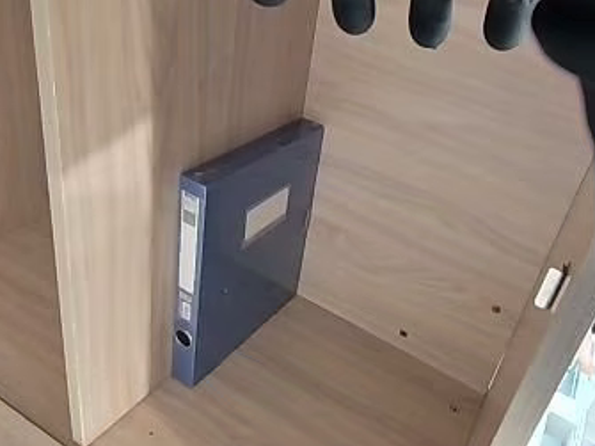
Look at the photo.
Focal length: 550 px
What's the z-distance of pixel (x=540, y=71) from the camera? (in cm) No need to be exact. Number only. 53
Please estimate how far pixel (x=428, y=384) lies from pixel (x=274, y=423). (in cm) No need to be exact. Number only. 21
Estimate the distance between the camera and pixel (x=546, y=16). (in cm) No need to be exact. Number only. 6
